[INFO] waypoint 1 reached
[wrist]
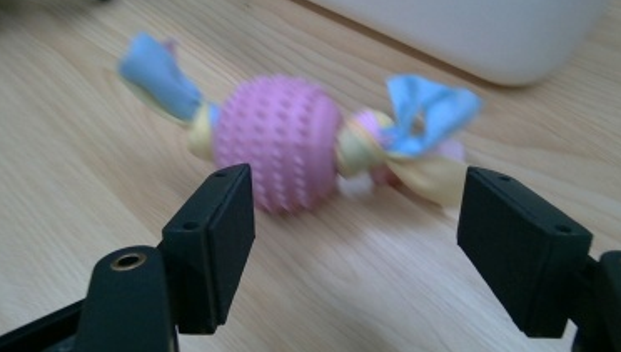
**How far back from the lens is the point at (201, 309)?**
7.4 cm.

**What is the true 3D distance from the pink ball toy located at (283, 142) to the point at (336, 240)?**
5.5 cm.

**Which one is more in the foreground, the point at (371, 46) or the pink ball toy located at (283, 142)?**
The pink ball toy located at (283, 142).

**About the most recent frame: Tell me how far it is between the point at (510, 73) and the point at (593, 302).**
16.3 cm.

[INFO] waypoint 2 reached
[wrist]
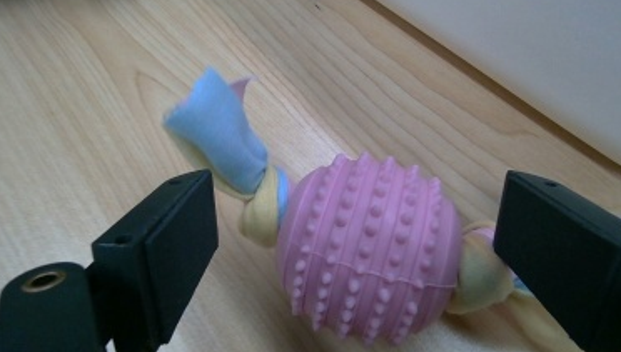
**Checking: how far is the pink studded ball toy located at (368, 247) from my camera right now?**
9.6 cm.

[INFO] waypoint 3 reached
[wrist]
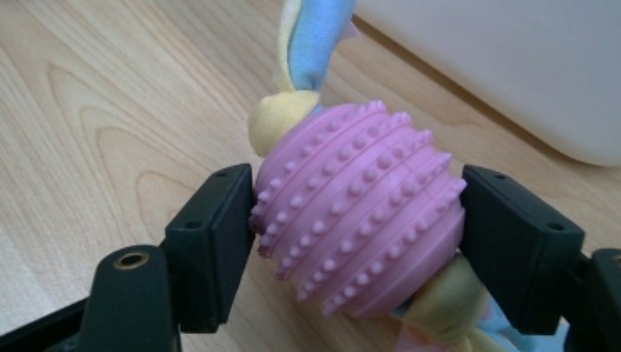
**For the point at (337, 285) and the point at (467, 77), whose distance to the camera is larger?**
The point at (467, 77).

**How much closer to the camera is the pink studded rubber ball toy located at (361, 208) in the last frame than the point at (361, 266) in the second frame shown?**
2.1 cm.

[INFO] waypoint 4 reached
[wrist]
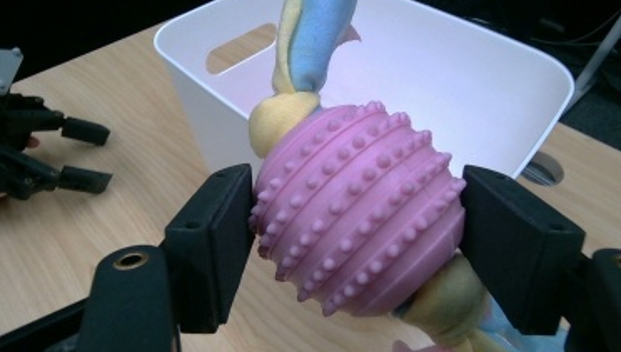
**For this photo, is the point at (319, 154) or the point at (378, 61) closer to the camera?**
The point at (319, 154).

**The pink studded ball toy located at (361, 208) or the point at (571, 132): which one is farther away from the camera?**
The point at (571, 132).

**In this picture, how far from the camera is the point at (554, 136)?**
39.6 cm.

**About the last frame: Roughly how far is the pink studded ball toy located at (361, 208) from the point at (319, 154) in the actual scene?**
1.6 cm.

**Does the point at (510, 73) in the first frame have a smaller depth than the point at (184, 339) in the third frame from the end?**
No.

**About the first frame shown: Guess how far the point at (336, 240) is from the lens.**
16.3 cm.

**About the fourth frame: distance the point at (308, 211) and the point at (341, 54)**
32.4 cm.

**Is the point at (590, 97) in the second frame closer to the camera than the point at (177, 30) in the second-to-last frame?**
Yes.

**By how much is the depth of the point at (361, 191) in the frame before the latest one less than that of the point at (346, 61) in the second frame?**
11.8 cm.

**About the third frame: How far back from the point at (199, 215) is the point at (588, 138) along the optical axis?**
6.7 cm.

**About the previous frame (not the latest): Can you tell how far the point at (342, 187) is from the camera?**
7.8 cm.

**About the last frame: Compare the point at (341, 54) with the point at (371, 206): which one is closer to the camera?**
The point at (371, 206).

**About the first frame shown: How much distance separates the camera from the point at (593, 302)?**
6.4 cm.

